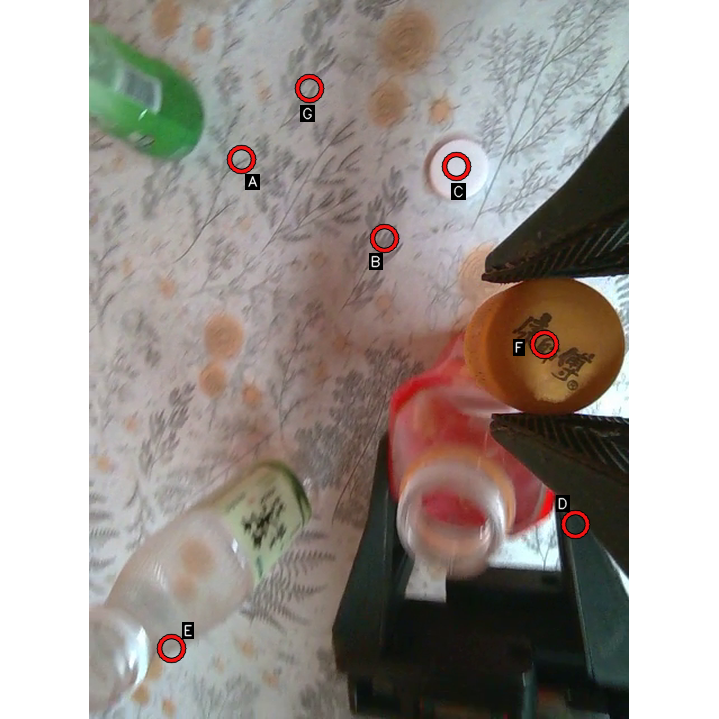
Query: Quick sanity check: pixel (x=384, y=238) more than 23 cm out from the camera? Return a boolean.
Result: true
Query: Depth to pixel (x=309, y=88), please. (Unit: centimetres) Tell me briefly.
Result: I'd estimate 32.1 cm.
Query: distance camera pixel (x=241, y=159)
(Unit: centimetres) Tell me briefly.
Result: Maybe 34.4 cm.
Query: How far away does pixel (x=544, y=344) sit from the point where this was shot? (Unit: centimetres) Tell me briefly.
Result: The depth is 8.5 cm.
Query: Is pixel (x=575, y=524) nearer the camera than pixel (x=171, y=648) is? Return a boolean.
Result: true
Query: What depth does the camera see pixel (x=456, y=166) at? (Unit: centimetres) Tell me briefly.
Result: Maybe 29.0 cm.
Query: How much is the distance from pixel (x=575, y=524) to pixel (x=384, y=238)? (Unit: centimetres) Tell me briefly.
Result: I'd say 23.3 cm.
